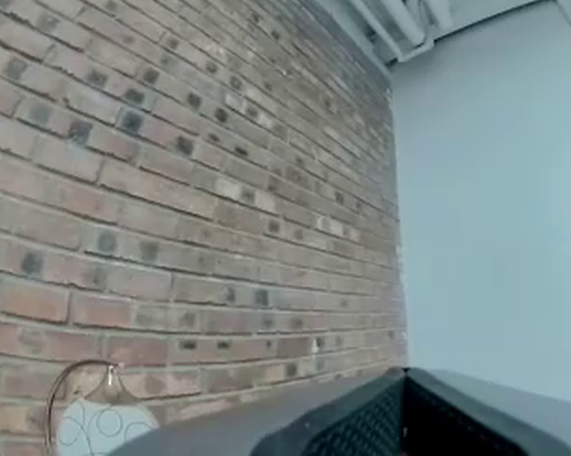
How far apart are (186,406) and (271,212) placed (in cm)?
48.2

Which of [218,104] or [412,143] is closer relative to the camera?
[218,104]

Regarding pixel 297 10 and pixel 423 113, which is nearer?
pixel 297 10

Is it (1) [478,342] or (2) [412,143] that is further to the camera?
(2) [412,143]

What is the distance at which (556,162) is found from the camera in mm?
724

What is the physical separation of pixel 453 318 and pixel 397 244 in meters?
0.40

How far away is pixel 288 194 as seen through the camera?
2.710 feet

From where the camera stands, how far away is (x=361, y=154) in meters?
1.14

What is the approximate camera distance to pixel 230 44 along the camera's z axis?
2.565ft

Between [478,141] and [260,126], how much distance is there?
92.0 centimetres

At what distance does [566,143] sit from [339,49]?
42.62 inches

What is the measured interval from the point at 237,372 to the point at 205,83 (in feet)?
2.23

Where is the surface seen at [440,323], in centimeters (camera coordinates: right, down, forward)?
(58.7, 39.3, 97.3)

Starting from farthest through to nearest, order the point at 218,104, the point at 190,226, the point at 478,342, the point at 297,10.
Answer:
the point at 297,10
the point at 478,342
the point at 218,104
the point at 190,226

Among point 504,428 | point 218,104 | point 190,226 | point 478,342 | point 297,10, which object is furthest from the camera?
point 297,10

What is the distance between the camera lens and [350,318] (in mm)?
879

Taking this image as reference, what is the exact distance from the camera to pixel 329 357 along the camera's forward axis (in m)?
0.78

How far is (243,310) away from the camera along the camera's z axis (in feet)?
2.17

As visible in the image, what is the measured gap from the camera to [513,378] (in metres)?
0.70

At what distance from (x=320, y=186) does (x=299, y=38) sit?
603 mm

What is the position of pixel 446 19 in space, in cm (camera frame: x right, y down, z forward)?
(67.4, -102.6, 102.6)

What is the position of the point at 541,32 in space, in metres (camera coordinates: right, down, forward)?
(1.150, -1.018, 0.843)

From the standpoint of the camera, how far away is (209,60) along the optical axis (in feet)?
2.39
